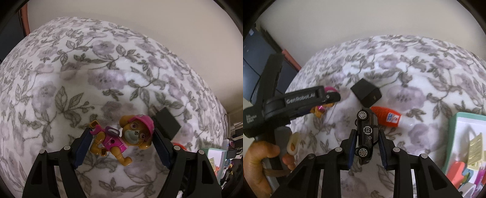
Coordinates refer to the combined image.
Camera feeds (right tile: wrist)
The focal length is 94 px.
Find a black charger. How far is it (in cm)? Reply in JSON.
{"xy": [367, 95], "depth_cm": 16.0}
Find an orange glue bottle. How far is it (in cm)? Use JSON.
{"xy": [386, 116], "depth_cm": 14.2}
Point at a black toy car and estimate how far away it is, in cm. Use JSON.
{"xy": [367, 134], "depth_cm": 10.6}
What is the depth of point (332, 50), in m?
0.44
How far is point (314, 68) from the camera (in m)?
0.42
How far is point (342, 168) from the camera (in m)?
0.07
